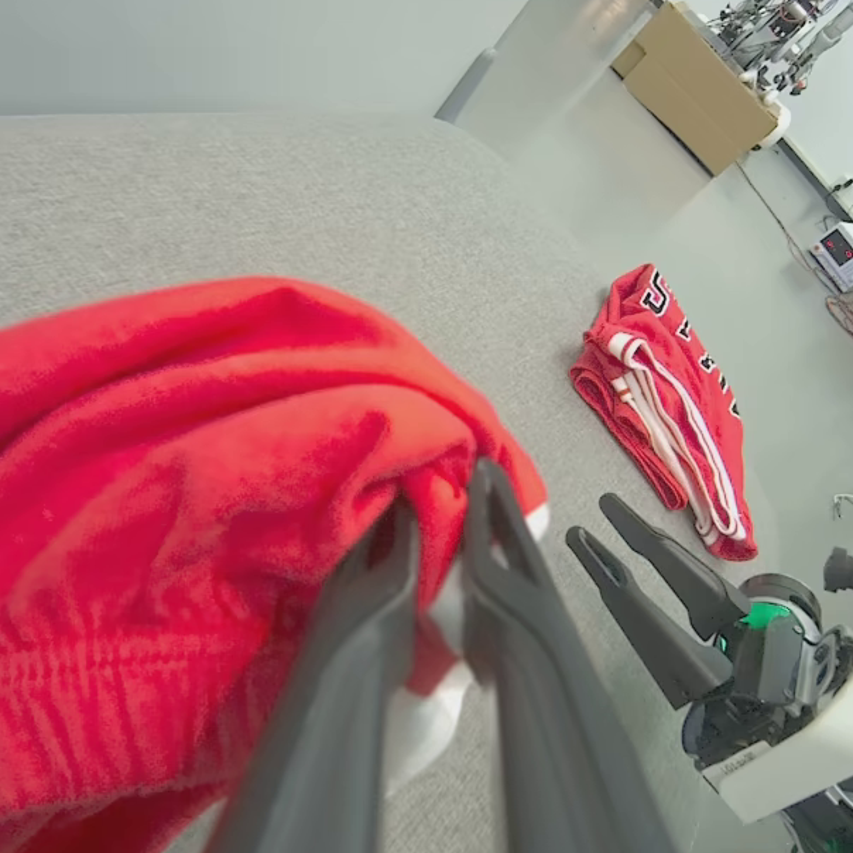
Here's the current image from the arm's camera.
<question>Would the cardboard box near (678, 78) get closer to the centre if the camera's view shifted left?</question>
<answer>no</answer>
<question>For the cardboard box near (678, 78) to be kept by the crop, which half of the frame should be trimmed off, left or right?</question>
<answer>left</answer>
